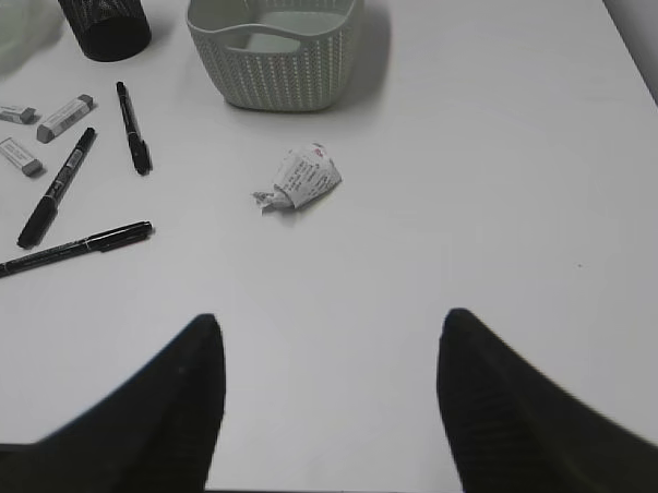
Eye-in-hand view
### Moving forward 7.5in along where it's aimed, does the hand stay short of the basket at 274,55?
Yes.

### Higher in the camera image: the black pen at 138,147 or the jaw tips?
In the camera image, the black pen at 138,147 appears higher than the jaw tips.

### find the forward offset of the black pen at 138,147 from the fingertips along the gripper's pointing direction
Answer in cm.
The black pen at 138,147: 38.2cm.

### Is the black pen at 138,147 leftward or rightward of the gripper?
Left, I think.

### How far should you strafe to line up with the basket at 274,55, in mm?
Should be 42mm left.

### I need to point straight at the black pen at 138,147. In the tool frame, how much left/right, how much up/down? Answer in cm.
Move the gripper 16.9cm left and 5.0cm down.

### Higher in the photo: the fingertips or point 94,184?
Point 94,184 is higher in the photo.

